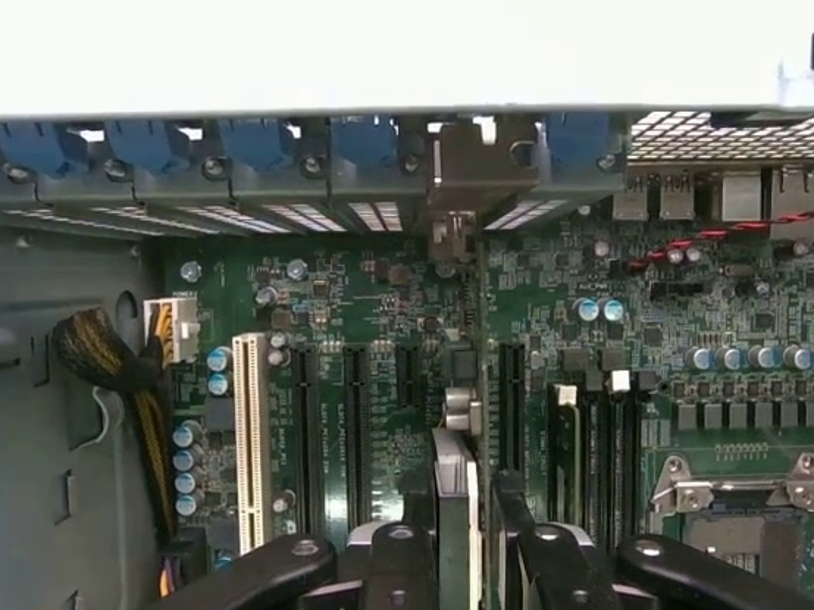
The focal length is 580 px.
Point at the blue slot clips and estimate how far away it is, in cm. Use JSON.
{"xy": [260, 146], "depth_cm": 10.8}
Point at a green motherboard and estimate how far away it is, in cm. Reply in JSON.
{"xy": [666, 315], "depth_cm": 23.4}
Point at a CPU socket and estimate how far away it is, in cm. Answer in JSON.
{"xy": [739, 500], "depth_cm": 23.6}
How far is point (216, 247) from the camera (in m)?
0.228
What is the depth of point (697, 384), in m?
0.235
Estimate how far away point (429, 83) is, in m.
0.080
